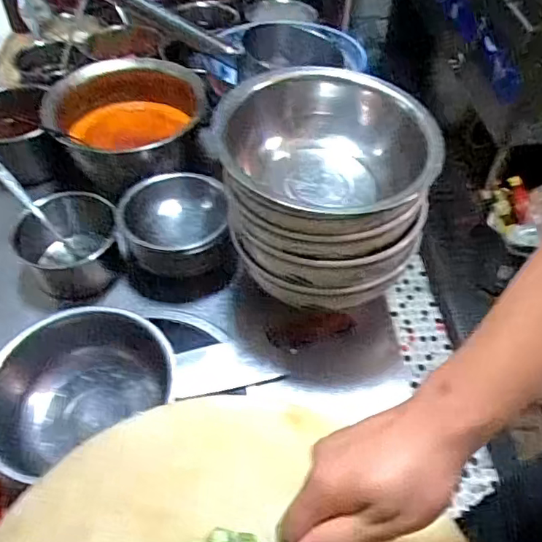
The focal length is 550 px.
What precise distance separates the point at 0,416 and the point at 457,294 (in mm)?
1663

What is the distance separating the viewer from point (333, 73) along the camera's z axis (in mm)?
755

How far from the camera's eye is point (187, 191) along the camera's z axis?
2.878ft

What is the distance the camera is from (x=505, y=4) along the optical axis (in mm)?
1696

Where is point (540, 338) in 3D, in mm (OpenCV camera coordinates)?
(171, 43, 344)

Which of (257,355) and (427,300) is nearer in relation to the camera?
(257,355)

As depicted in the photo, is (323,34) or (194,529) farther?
(323,34)

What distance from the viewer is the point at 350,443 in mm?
377

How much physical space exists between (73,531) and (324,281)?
37.4cm

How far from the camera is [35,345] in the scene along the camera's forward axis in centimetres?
71.3

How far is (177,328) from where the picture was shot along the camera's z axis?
811 millimetres

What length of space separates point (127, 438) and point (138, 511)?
0.07 meters

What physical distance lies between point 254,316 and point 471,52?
1.57m

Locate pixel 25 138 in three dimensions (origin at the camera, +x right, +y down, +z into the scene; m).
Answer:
(-0.423, -0.227, 0.941)

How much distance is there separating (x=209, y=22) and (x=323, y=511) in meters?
1.23

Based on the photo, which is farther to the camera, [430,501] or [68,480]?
[68,480]

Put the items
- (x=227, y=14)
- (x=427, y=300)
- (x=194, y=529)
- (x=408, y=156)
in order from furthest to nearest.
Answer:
(x=427, y=300) → (x=227, y=14) → (x=408, y=156) → (x=194, y=529)

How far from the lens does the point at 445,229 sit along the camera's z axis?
2.05 m

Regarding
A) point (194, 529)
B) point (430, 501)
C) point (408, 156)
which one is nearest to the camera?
point (430, 501)

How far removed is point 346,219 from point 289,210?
0.06 m

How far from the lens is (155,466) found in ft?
1.75

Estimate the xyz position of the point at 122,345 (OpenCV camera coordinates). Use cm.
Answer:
(-20.5, 10.3, 75.6)

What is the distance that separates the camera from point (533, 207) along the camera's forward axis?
1.78 meters
